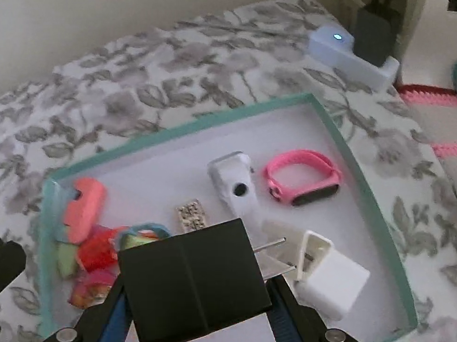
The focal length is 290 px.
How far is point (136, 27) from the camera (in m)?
0.46
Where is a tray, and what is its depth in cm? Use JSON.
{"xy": [356, 160], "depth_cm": 21.0}
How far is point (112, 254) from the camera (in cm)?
22.9
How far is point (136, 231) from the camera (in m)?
0.18
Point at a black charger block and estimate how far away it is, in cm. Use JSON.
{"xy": [195, 289], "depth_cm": 10.0}
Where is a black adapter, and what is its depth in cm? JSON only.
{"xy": [376, 35], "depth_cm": 21.9}
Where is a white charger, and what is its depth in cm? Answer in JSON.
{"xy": [330, 277], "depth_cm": 17.7}
